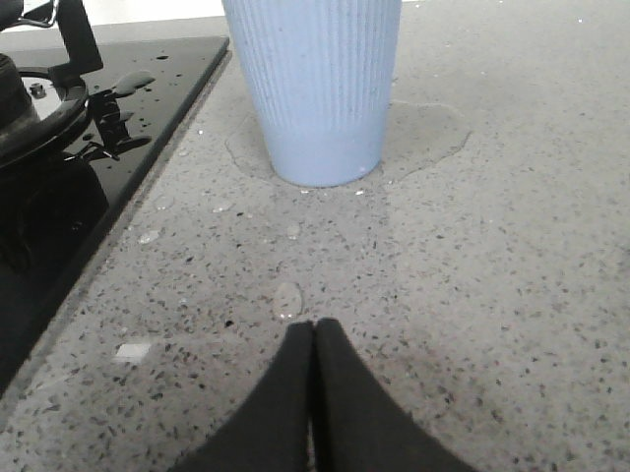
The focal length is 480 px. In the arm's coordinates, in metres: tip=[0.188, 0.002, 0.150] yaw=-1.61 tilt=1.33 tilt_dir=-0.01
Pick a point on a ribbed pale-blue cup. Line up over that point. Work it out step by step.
Ribbed pale-blue cup: at (315, 88)
Going straight down, the gripper lands at: (334, 426)
Gap right in the image ≈ 0.004 m
Gap up in the image ≈ 0.110 m
Image right, in the arm's axes = (cos(yaw), sin(yaw)) = (cos(-1.61), sin(-1.61)) = (-0.039, -0.999)
Image up, in the arm's axes = (-sin(yaw), cos(yaw)) = (0.999, -0.039)
Move = gap right × image right + gap up × image up = 0.004 × (-0.039, -0.999) + 0.110 × (0.999, -0.039) = (0.110, -0.008) m
New position = tip + move = (0.188, 0.002) + (0.110, -0.008) = (0.298, -0.006) m
Length of the move = √(0.110² + (-0.008)²) = 0.110 m
Already lined up (within 0.02 m)? 0.110 ≥ 0.02, so no
